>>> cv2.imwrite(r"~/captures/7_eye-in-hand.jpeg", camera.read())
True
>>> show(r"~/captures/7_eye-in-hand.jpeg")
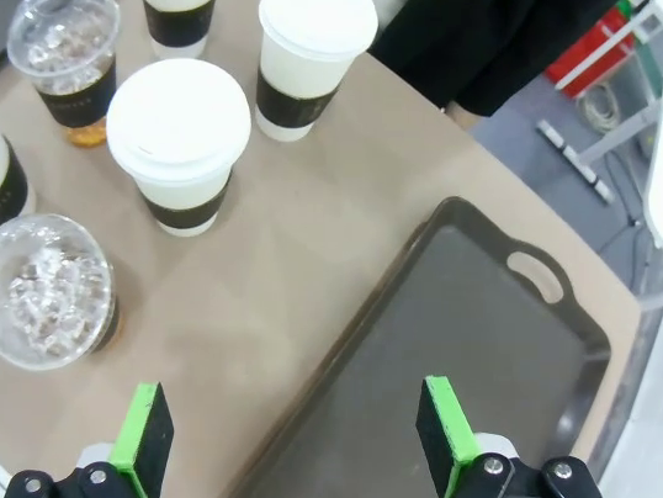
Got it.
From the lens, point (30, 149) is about 37 cm away.
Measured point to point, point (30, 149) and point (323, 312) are 34 cm apart.
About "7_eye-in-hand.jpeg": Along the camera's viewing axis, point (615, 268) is 180 cm out.
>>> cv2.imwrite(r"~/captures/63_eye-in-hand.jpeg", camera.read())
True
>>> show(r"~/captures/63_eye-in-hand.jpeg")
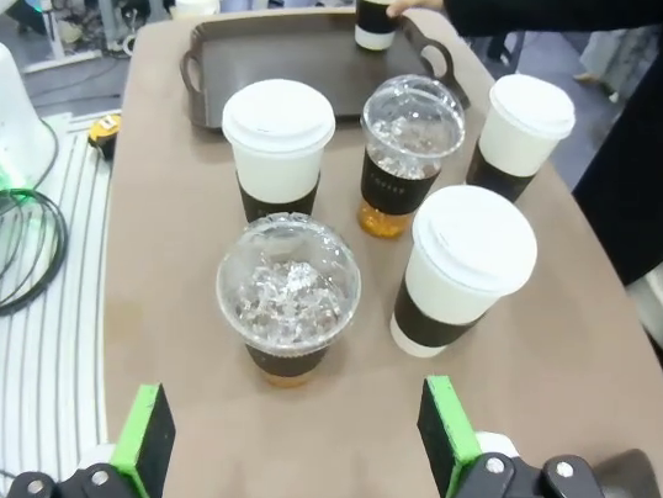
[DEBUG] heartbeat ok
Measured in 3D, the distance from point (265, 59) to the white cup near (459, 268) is 52 cm.
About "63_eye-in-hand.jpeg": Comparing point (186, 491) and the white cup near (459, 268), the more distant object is point (186, 491).
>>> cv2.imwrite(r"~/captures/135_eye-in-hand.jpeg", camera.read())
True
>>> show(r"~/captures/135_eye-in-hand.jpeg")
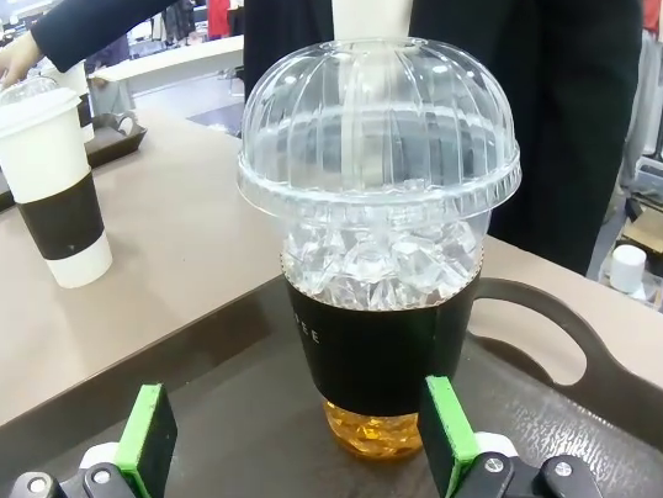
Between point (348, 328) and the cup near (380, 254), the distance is 3 cm.
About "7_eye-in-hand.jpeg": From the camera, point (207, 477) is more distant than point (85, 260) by 12 cm.
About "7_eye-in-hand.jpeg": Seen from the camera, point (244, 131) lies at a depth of 26 cm.
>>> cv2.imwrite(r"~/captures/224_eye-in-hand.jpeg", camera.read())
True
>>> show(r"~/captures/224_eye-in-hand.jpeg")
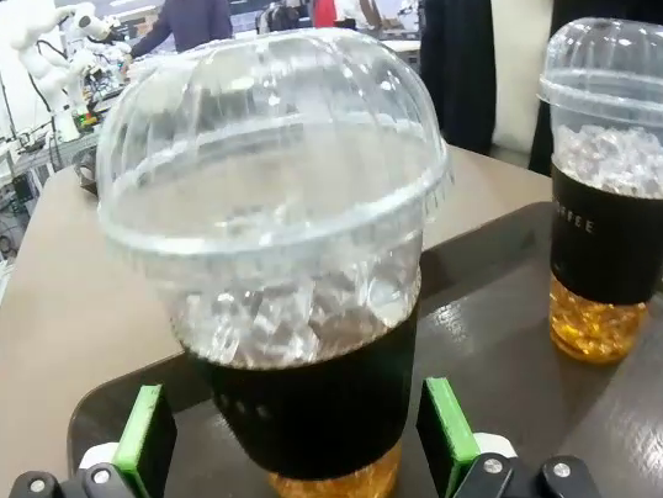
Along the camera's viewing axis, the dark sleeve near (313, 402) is 11 cm out.
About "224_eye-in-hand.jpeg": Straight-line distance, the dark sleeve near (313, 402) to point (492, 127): 55 cm.
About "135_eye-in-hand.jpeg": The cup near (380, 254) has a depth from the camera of 13 cm.
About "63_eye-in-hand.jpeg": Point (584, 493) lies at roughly 7 cm from the camera.
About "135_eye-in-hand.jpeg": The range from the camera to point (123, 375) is 23 cm.
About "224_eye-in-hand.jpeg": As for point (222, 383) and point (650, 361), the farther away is point (650, 361).
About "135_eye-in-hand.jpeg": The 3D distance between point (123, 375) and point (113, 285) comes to 14 cm.
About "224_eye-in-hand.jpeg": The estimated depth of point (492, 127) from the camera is 57 cm.
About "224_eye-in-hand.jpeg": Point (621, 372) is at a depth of 21 cm.
